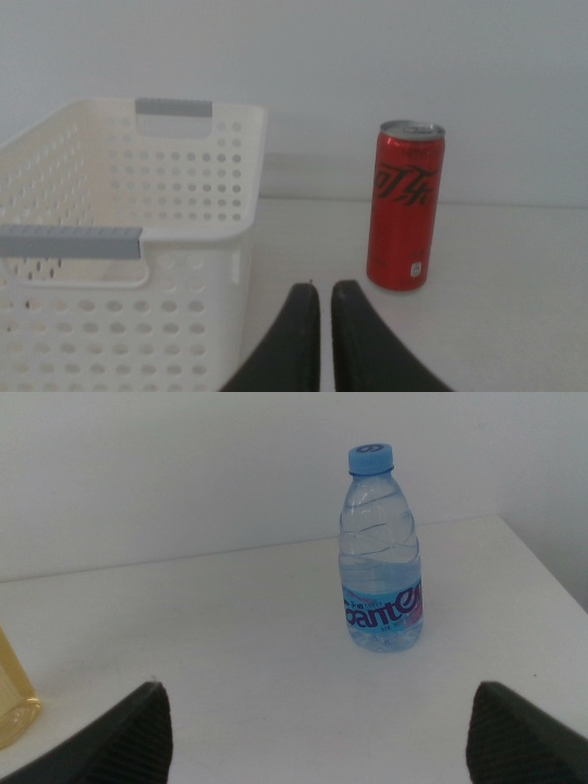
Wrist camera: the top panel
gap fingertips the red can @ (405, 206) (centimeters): 31.3
